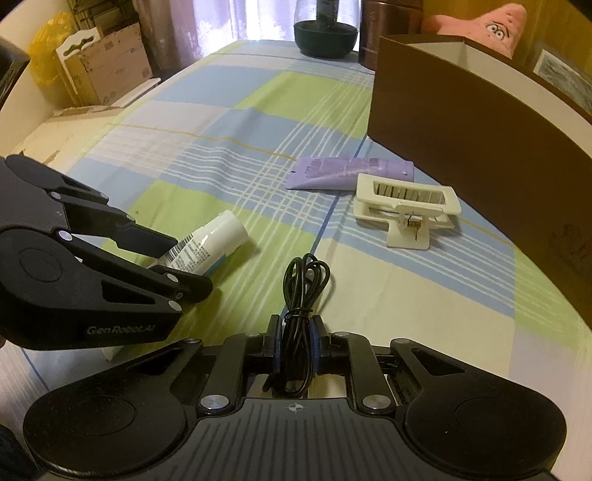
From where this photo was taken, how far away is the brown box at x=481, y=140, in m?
Its depth is about 0.173 m.

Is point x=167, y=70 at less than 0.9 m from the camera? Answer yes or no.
No.

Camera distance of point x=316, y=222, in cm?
Somewhere near 21.7 cm.

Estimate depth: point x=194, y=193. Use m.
Depth: 0.236 m.

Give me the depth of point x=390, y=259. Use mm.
Its depth is about 195 mm.

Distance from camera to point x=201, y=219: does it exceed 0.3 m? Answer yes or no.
No.

